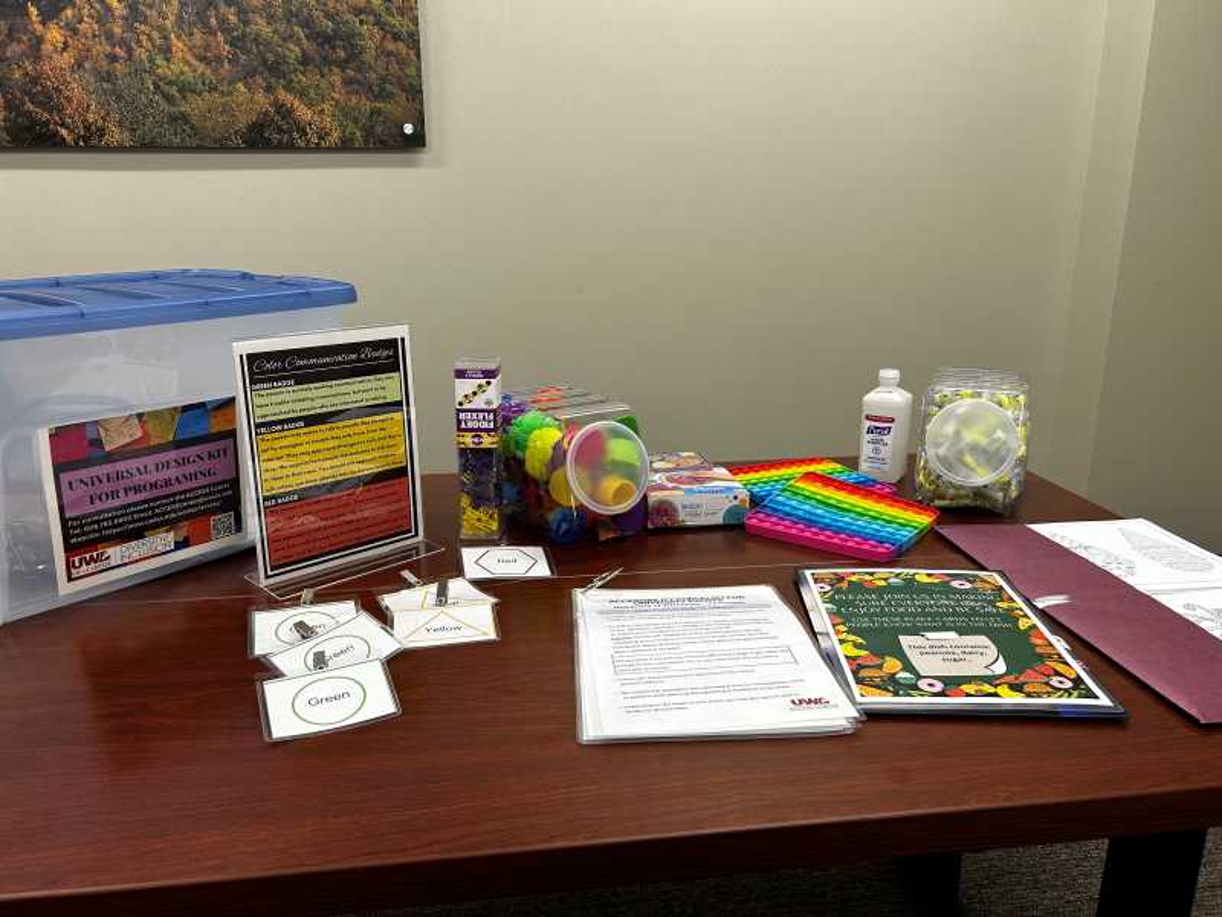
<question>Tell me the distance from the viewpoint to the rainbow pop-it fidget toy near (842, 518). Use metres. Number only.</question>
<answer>1.52</answer>
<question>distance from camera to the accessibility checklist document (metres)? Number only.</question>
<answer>1.19</answer>
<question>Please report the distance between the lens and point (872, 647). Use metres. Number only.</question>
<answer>1.22</answer>
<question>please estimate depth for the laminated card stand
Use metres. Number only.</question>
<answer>1.38</answer>
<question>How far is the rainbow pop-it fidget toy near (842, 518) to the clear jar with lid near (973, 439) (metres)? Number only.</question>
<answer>0.20</answer>
